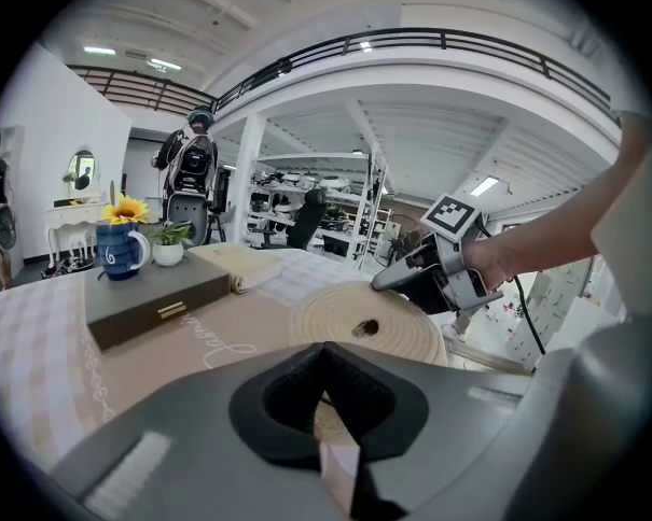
Estimate depth: point (x=370, y=122). Answer in a sentence. I'd estimate 2.06m.
Quick one: depth of point (x=287, y=135)? Answer in a sentence. Its depth is about 2.89m.
distance camera point (x=303, y=159)
Tell me briefly. Maybe 1.80m.
Tell me the distance from the viewpoint to point (x=198, y=135). Answer in a sentence. The camera is 0.78m from point (x=198, y=135).
camera to point (x=226, y=131) distance pls
Tell me briefly. Somewhere near 2.52m.
depth check: point (x=288, y=170) vs point (x=354, y=170), which is farther
Tell me briefly. Point (x=288, y=170), by depth.
How far apart are point (x=198, y=135) and point (x=303, y=159) in real space, point to point? Tell me briefly. Estimated: 1.23m.
